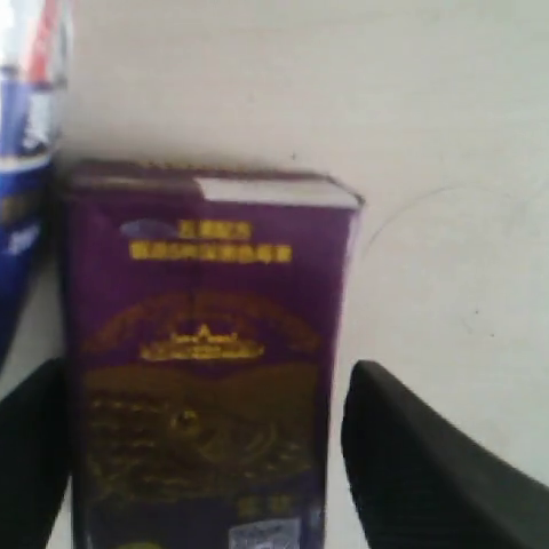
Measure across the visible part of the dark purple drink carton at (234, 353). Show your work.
Real size ≈ 4.4 cm
Opposite edges: (66, 353), (334, 353)
Apparent size = 334 − 66 = 268 px
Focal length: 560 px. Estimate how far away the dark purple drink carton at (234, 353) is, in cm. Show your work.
Depth = focal length × real size / apparent size = 560 × 4.4 / 268 = 9.2 cm
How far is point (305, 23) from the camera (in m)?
0.116
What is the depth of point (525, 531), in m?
0.062
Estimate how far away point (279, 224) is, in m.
0.085
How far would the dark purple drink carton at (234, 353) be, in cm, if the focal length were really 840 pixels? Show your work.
Depth = focal length × real size / apparent size = 840 × 4.4 / 268 = 13.8 cm
